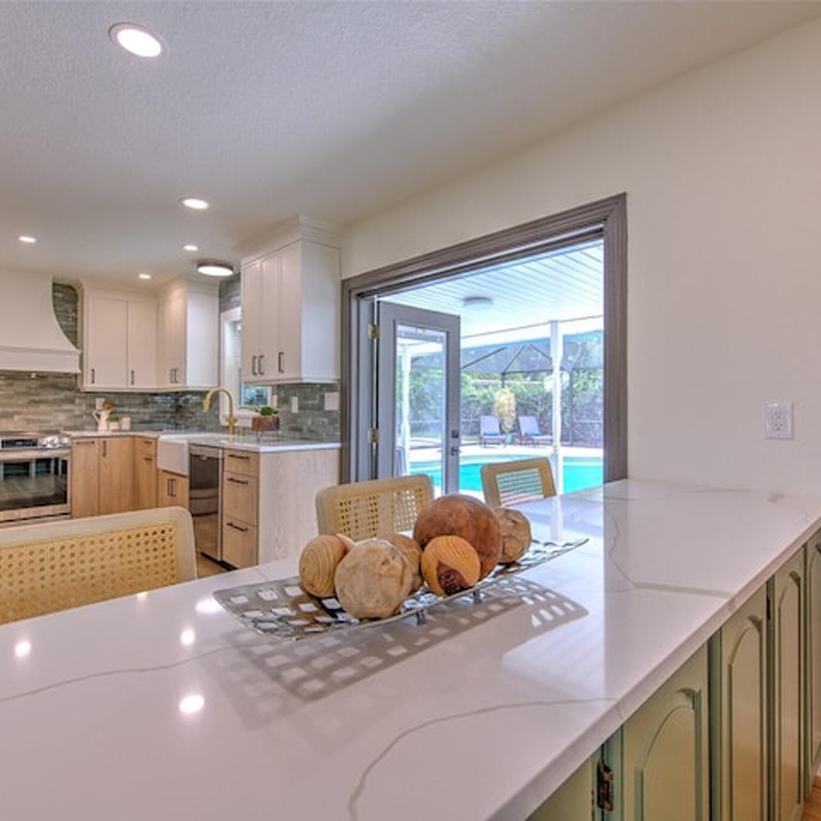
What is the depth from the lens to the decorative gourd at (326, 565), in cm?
70.4
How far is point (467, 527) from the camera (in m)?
0.801
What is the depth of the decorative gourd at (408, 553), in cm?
76.3
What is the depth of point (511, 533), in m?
0.881
